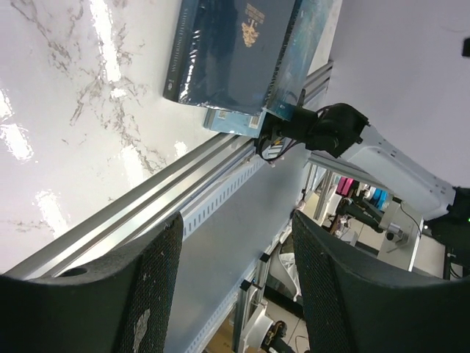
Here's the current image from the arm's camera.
Operator: How far forward, along the gripper's axis, is the navy book near (x=229, y=48) from the tips of the jaws? Give it in cm.
Robot: 21.0
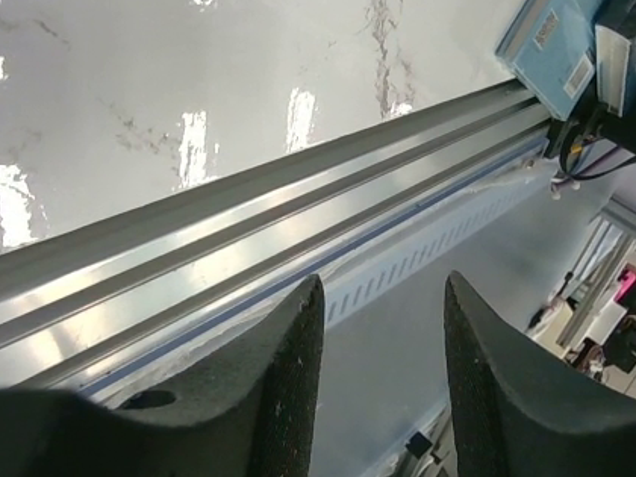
Operator: How far forward, along the gripper's axis, is the barcode sticker near (x=582, y=73) from the tips of the jaws? Give it in cm.
Robot: 26.0
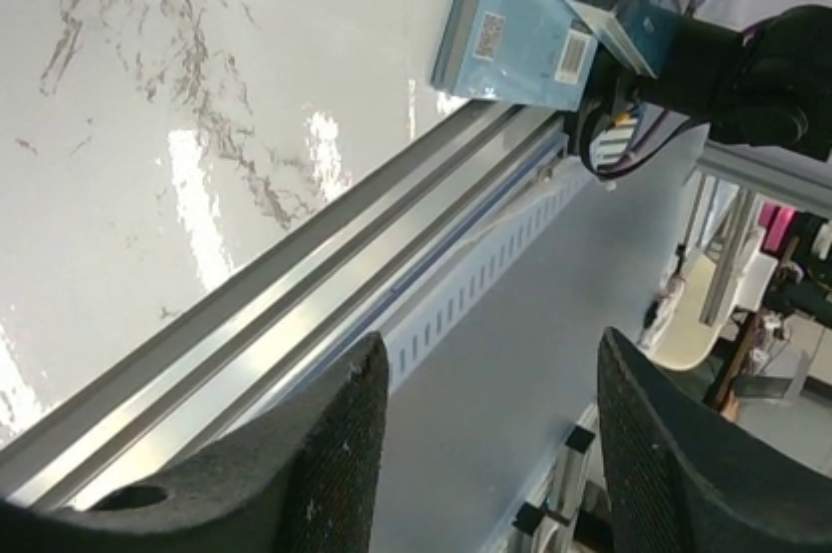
Operator: How far forward, along the gripper's axis, is the barcode sticker near (x=492, y=27) from the tips of the jaws? Give it in cm.
Robot: 20.0
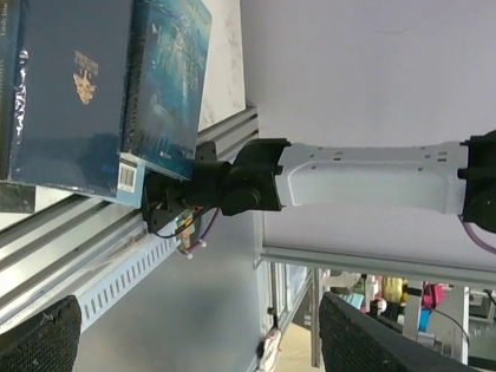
Operator: How far forward, along the gripper's axis, is the navy book near (x=65, y=6) from the tips of the jaws? Give it in cm.
Robot: 27.8
